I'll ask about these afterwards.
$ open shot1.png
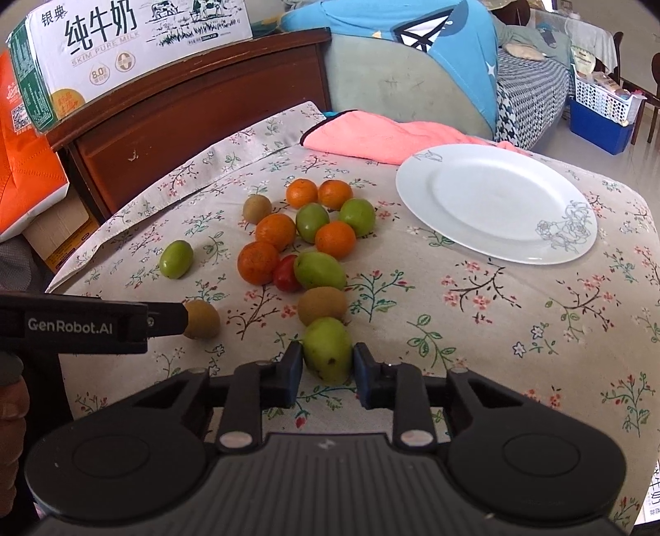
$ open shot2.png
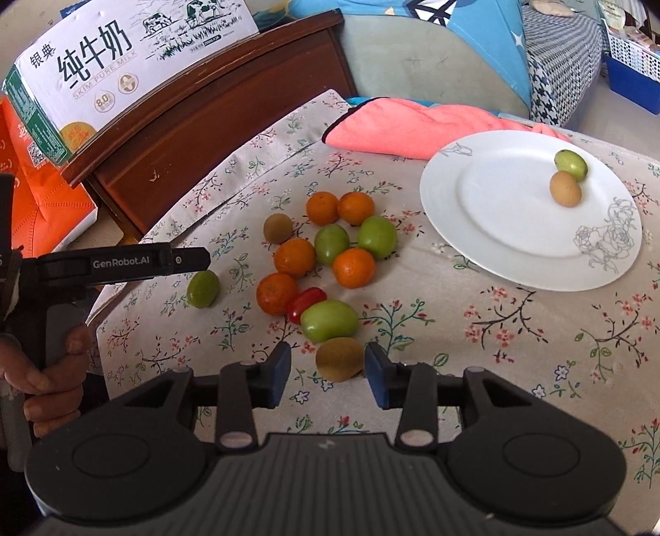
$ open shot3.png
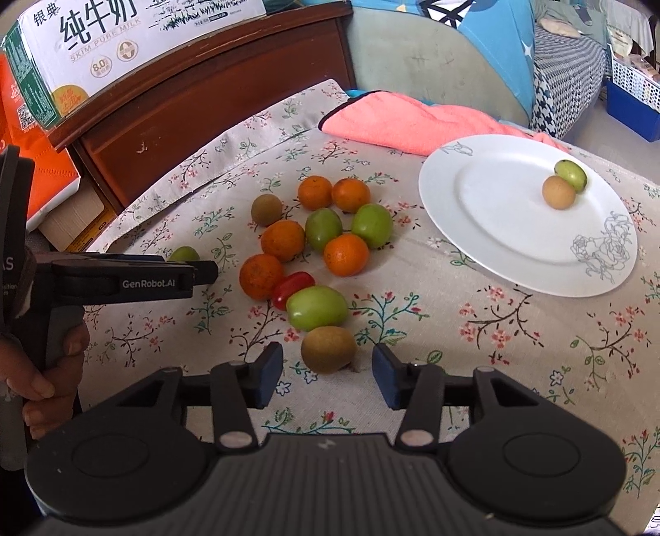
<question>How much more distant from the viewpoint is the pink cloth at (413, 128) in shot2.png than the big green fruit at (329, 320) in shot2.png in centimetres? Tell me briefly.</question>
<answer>About 11.7 cm further away.</answer>
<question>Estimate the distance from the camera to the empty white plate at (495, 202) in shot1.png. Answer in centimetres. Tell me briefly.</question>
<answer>Its depth is about 25.0 cm.</answer>
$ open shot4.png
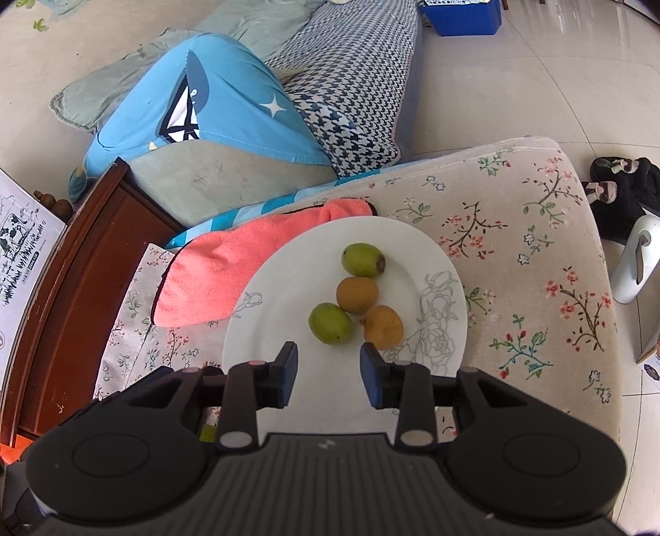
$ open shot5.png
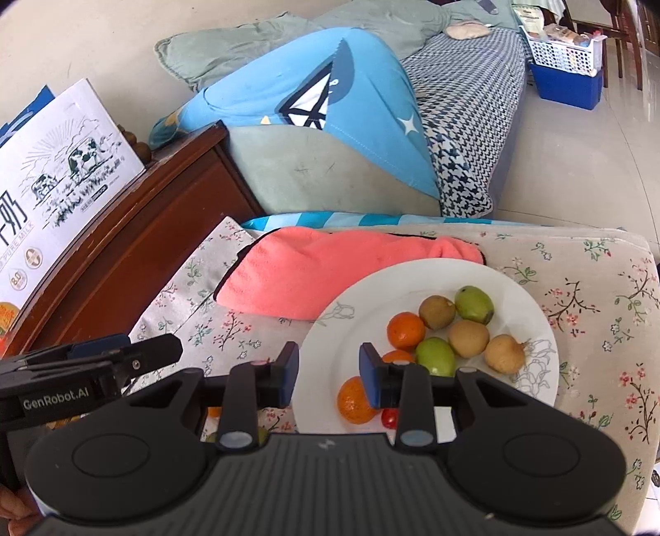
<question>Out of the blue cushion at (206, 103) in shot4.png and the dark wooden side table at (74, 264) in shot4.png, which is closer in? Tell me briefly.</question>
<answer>The blue cushion is the nearer one.</answer>
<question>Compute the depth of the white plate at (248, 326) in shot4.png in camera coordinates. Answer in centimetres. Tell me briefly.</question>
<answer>Roughly 27.2 cm from the viewpoint.</answer>
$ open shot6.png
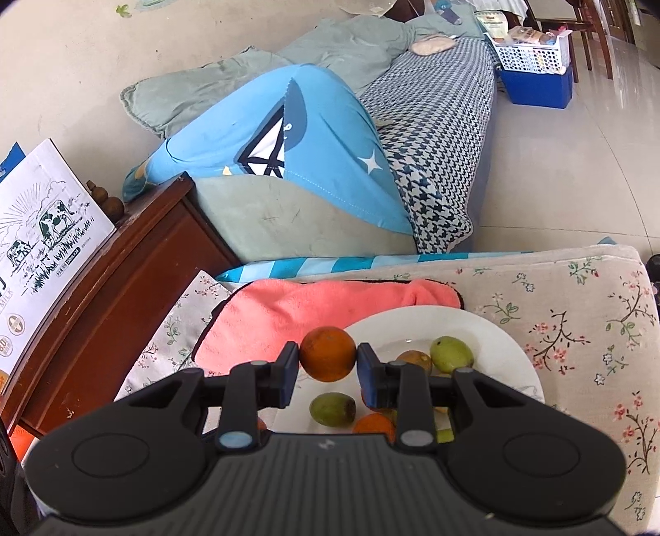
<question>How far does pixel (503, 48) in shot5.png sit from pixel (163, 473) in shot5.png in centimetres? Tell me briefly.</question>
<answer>Estimated: 136.4 cm.</answer>
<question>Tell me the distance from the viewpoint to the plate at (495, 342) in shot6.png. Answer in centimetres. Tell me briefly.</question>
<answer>Estimated at 20.0 cm.</answer>
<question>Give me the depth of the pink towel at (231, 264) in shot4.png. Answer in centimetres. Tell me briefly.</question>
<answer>Its depth is about 32.0 cm.</answer>
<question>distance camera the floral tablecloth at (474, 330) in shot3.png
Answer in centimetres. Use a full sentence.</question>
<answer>The camera is 16.5 cm from the floral tablecloth at (474, 330) in shot3.png.</answer>
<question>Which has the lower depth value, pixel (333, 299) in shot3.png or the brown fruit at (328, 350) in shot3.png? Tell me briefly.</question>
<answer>That's the brown fruit at (328, 350) in shot3.png.</answer>
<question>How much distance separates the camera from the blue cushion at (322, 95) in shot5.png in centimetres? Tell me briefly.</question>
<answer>29.7 cm from the camera.</answer>
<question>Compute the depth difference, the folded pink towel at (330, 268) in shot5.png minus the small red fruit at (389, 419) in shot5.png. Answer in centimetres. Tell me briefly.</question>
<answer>It's 12.4 cm farther away.</answer>
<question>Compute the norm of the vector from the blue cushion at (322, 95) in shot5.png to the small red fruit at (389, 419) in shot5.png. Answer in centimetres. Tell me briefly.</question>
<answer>Straight line: 31.8 cm.</answer>
